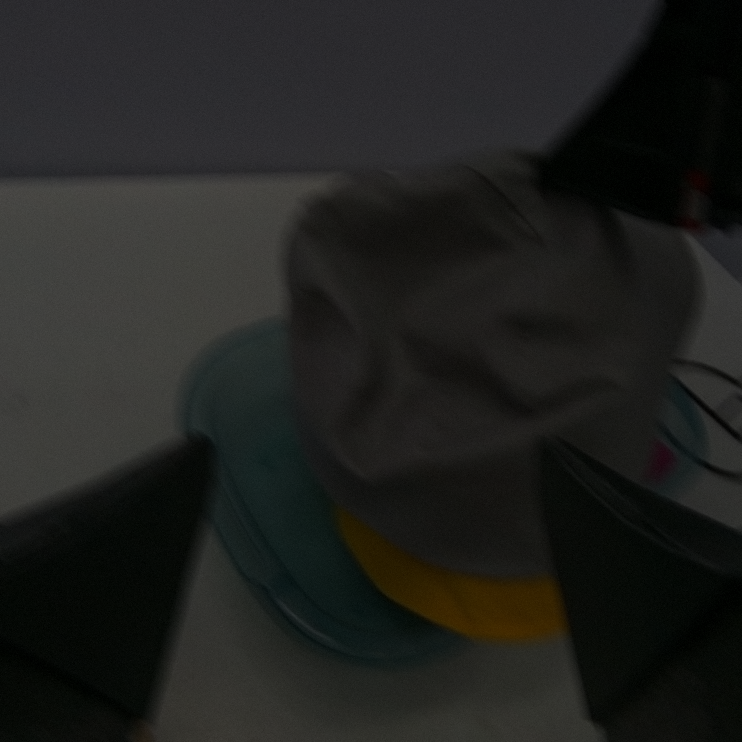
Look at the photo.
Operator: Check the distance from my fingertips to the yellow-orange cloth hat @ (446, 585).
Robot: 7.2 inches
